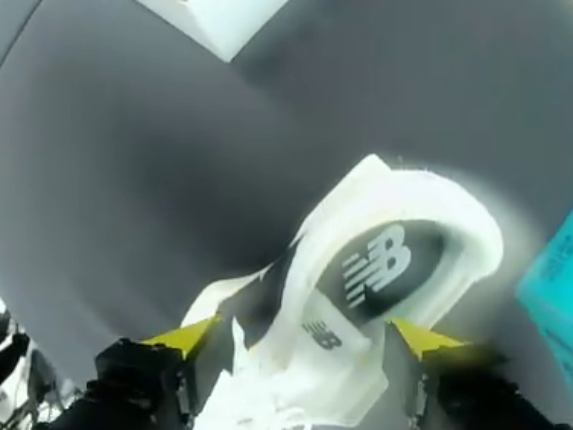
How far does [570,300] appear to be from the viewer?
0.535 feet

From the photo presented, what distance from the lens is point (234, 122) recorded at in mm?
225

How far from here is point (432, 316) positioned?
0.527ft

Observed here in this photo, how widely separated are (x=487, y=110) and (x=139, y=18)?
300 millimetres

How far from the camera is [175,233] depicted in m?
0.241

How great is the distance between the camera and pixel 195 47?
0.218m

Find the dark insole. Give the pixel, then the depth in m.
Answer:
(377, 269), 0.192 m

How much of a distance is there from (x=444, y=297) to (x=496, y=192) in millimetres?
123

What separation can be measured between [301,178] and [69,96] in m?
0.227

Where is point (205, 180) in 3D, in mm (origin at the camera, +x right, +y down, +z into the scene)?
(-60, -26, 233)

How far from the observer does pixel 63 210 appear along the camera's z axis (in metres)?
0.247

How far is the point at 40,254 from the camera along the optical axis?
0.257 metres

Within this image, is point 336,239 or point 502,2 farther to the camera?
point 502,2

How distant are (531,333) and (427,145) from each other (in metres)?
0.226

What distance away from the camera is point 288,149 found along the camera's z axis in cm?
22.6

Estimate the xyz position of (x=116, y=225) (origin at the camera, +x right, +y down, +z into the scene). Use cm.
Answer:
(-14.4, 1.0, 24.4)

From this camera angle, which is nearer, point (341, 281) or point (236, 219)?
point (341, 281)
